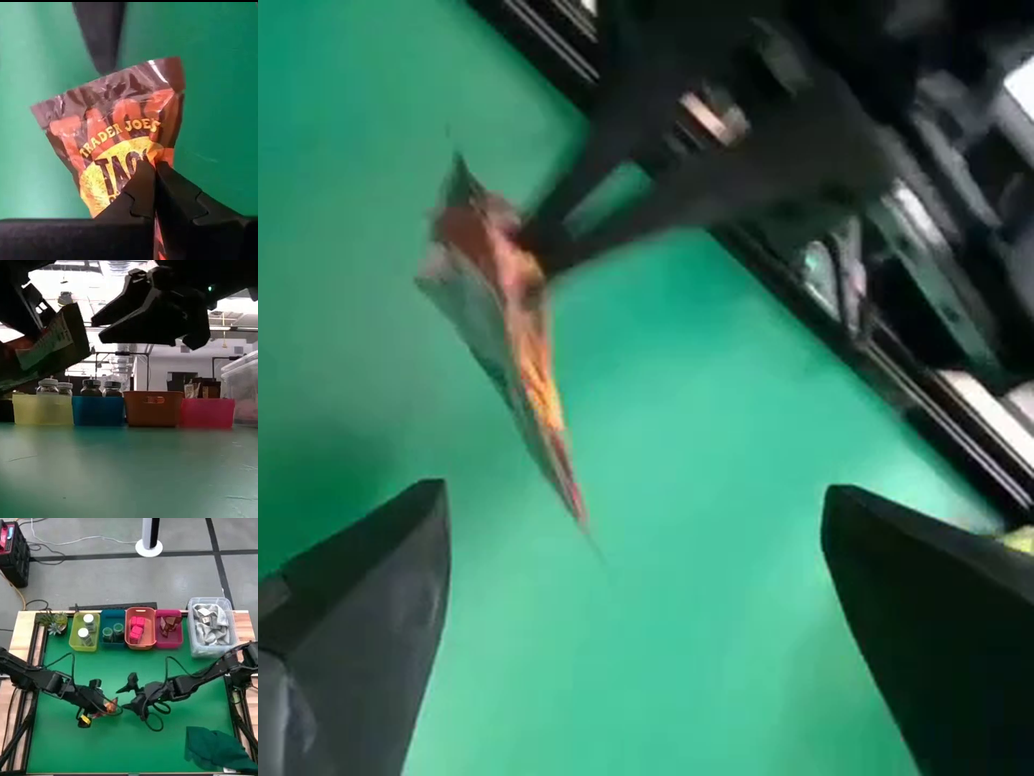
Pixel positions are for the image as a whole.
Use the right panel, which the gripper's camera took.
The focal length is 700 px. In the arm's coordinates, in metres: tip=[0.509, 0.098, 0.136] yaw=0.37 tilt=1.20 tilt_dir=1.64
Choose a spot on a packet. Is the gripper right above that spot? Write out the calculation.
Packet: at (511, 332)
Where the gripper would land: (336, 718)
Error right in the picture ≈ -0.021 m (measured parallel to the ground, though from here the point appears right of the landing spot)
Error up in the picture ≈ 0.038 m
Picture right, in the arm's axes = (cos(yaw), sin(yaw)) = (cos(0.37), sin(0.37)) = (0.932, 0.362)
Picture up, in the arm's axes = (-sin(yaw), cos(yaw)) = (-0.362, 0.932)
Move = error right × picture right + error up × picture up = -0.021 × (0.932, 0.362) + 0.038 × (-0.362, 0.932) = (-0.033, 0.028) m
New position = tip + move = (0.509, 0.098) + (-0.033, 0.028) = (0.476, 0.126) m
Distance to move = √((-0.033)² + 0.028²) = 0.043 m
Lined up (within 0.02 m)? 0.043 ≥ 0.02, so no
